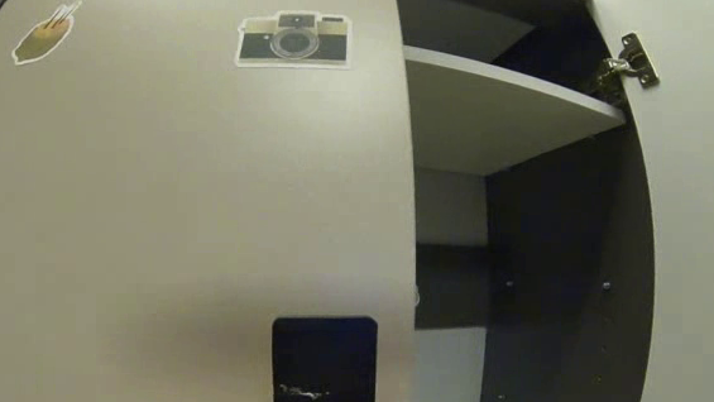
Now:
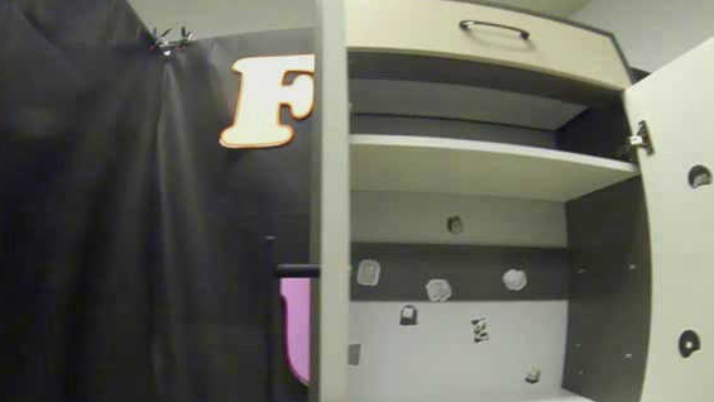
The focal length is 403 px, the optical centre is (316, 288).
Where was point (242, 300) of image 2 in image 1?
hidden
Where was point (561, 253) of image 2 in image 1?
[479, 254]
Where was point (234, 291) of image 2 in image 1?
hidden
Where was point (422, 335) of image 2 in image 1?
hidden
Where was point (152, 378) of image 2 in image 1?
out of view
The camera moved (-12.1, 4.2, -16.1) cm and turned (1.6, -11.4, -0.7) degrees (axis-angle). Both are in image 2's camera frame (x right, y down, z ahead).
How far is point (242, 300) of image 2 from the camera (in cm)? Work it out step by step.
Match in image 1: hidden, so can't triangulate
Estimated depth ≈ 92.3 cm
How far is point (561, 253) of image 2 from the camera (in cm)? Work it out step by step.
Match in image 1: (479, 254)
Lens distortion: too large to triangulate
Estimated depth ≈ 69.8 cm
